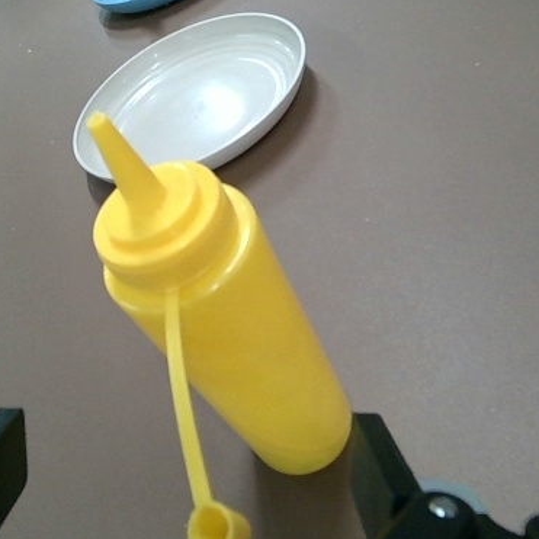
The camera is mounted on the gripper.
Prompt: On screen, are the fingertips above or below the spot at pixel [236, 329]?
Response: Below.

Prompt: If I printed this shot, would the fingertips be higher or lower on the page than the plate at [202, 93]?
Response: Lower.

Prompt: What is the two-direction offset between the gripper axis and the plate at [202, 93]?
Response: Left: 0.9 cm, then up: 12.8 cm.

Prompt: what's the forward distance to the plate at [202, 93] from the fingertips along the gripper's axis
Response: 31.6 cm.

